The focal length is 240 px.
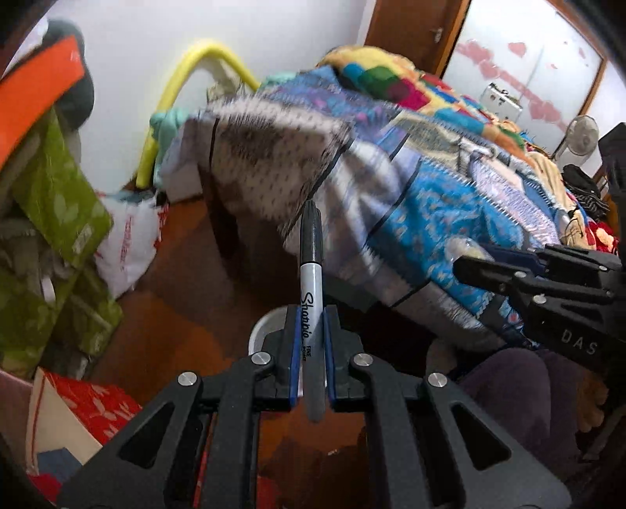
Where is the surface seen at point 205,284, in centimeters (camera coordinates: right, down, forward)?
(-32.2, 9.6, 66.4)

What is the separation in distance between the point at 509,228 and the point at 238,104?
0.53 metres

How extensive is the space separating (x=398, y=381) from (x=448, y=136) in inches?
24.56

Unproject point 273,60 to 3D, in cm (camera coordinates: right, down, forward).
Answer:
(-25.2, -120.7, 114.0)

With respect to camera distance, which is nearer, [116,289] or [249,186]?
[249,186]

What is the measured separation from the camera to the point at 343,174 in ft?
1.03

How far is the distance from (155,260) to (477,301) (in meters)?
0.87

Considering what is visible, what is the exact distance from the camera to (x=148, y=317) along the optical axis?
22.46 inches

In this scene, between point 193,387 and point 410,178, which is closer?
point 193,387

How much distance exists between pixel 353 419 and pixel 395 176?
0.59 metres

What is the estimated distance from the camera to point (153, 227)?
64.9 cm

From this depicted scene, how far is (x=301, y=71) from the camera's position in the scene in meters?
1.50

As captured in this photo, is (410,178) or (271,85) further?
(271,85)

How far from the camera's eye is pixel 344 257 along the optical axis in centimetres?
36.5

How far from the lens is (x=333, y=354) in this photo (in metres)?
0.08

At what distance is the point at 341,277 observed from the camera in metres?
0.40

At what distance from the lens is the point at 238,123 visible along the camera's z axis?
31.5 centimetres

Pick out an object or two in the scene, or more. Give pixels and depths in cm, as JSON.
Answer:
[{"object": "marker", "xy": [312, 270], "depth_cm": 12.9}]
